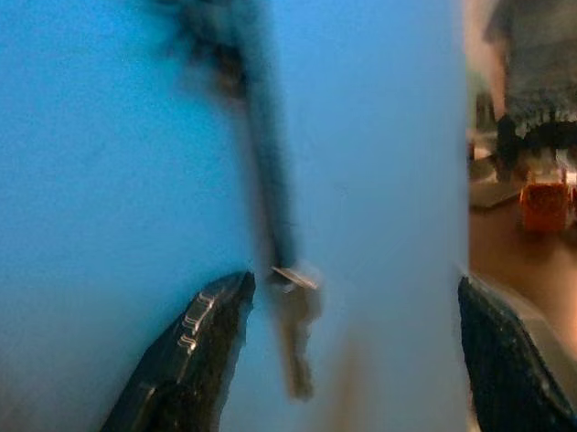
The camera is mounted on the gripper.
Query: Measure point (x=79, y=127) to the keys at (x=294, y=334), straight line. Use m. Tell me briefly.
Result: Approximately 0.086 meters.
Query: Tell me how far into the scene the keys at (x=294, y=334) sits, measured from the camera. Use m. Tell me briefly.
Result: That's 0.123 meters.
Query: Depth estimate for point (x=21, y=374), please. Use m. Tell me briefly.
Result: Estimated at 0.075 meters.
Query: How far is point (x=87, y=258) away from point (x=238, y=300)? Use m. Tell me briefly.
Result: ~0.036 meters
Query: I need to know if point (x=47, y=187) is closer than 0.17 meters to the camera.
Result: Yes.
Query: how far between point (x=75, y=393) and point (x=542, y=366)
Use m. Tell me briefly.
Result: 0.094 meters or so.
